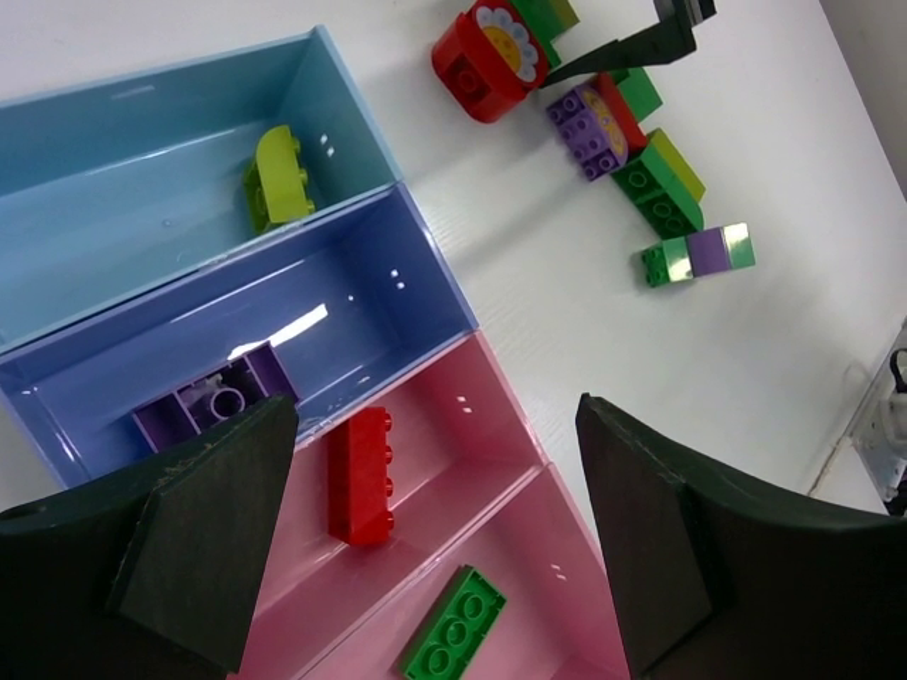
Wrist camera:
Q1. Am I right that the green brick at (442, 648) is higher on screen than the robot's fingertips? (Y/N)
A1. N

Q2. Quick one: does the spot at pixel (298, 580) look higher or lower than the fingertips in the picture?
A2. Lower

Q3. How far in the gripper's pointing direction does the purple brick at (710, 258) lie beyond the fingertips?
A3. 214 millimetres

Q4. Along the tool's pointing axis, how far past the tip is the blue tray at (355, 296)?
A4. 133 millimetres

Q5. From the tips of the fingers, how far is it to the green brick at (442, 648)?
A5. 202 millimetres

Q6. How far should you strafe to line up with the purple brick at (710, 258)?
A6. Right: 187 millimetres

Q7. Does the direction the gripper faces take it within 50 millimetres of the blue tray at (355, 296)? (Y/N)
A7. N

